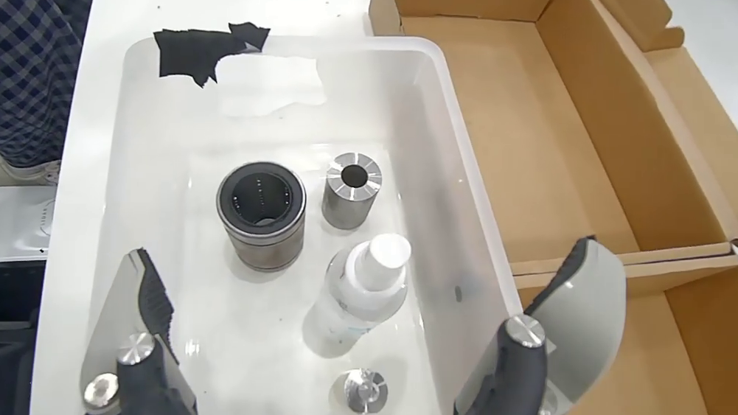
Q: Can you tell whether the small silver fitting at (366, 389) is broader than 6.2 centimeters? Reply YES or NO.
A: NO
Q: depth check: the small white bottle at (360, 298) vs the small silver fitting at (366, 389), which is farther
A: small silver fitting
